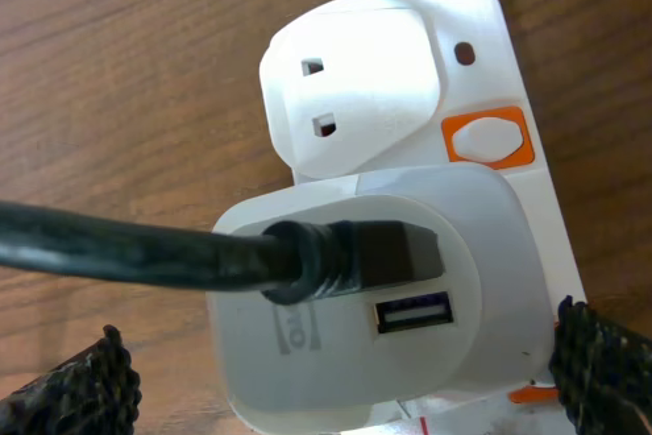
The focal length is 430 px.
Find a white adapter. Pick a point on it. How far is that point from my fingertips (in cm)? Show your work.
Where the fingertips would meet: at (326, 364), depth: about 9.5 cm
White adapter: at (327, 375), depth: about 7.7 cm
Ahead = object depth - fingertip depth = 7.7 - 9.5 = -1.8 cm
Right of the fingertips: about 0.0 cm
Down from the fingertips: about -0.5 cm
Total distance = sqrt(ahead^2 + right^2 + down^2) = sqrt((-1.8)^2 + 0.0^2 + (-0.5)^2) = 1.9 cm
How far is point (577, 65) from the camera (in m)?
0.125
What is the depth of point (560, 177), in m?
0.122
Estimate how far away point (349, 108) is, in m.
0.113
